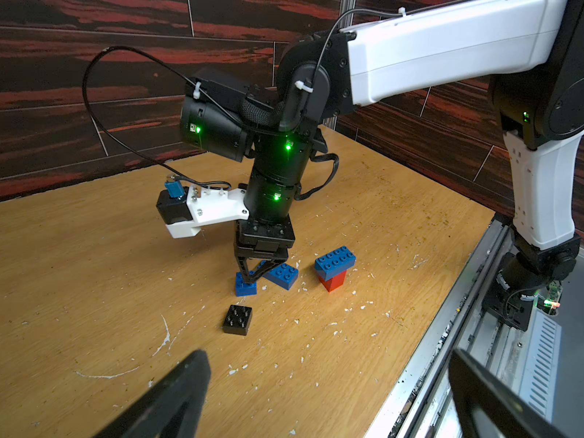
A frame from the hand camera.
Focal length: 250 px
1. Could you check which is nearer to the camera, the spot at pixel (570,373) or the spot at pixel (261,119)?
The spot at pixel (261,119).
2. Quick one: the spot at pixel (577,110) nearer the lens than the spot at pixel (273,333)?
Yes.
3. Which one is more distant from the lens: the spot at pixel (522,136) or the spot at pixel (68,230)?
The spot at pixel (68,230).
